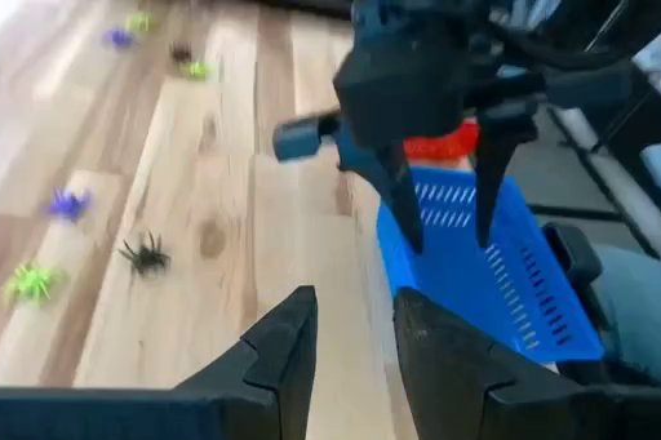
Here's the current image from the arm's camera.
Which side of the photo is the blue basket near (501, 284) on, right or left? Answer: right
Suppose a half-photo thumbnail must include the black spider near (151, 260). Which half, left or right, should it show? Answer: left
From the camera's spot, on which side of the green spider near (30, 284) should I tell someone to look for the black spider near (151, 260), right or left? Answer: right
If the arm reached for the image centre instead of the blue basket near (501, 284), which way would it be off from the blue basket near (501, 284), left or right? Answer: left
